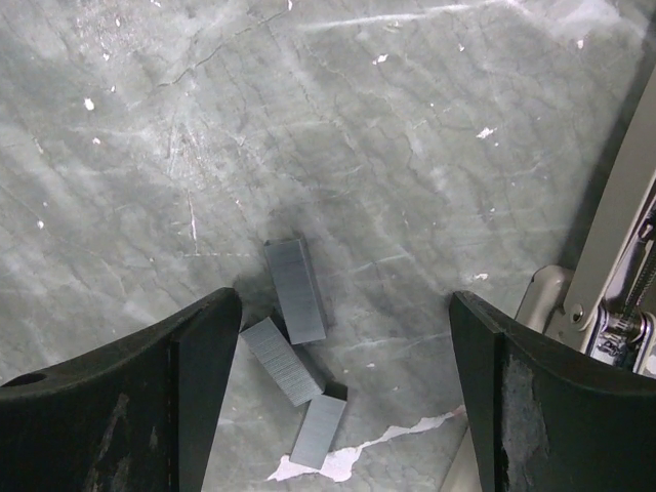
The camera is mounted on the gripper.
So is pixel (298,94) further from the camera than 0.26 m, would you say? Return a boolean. false
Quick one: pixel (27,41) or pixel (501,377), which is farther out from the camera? pixel (27,41)
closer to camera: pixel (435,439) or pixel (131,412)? pixel (131,412)
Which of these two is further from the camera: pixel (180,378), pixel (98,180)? pixel (98,180)
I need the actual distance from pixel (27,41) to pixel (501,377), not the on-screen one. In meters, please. roughly 0.159 m
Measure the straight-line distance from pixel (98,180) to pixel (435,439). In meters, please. roughly 0.150 m
